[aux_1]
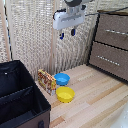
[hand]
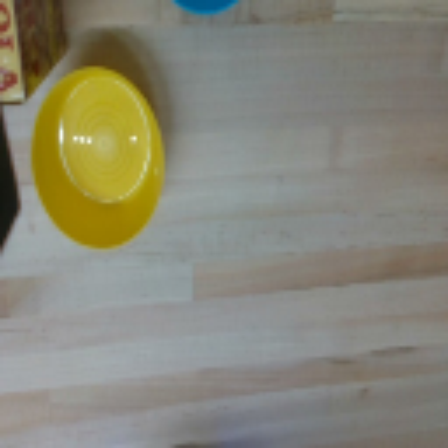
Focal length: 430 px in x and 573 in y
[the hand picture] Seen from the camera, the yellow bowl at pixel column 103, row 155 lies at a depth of 17 inches.
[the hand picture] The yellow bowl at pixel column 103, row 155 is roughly 4 inches across.
